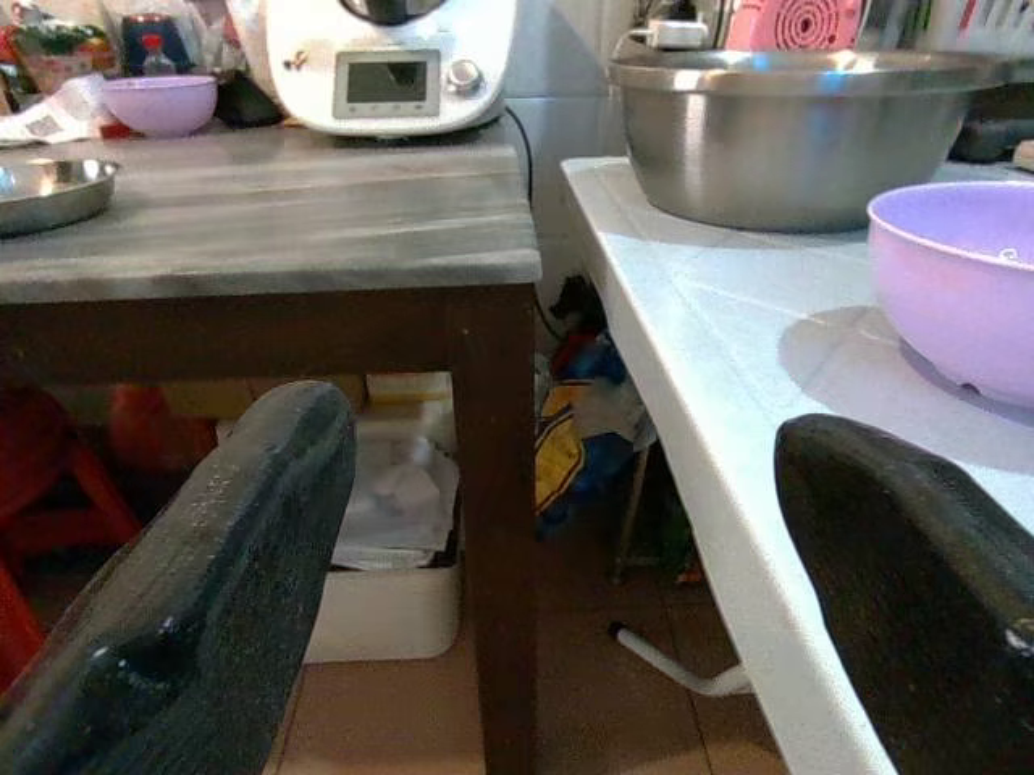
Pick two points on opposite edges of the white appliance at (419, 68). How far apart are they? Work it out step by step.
Actual size ≈ 26.9 cm
Edges: (272, 68), (506, 68)
Apparent size = 506 − 272 = 234 px
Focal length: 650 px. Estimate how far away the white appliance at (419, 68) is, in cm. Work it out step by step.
Depth = focal length × actual size / apparent size = 650 × 26.9 / 234 = 74.7 cm
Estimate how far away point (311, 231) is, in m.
0.46
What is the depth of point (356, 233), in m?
0.46
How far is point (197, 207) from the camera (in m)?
0.53
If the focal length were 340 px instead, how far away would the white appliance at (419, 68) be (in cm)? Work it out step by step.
Depth = focal length × actual size / apparent size = 340 × 26.9 / 234 = 39.1 cm
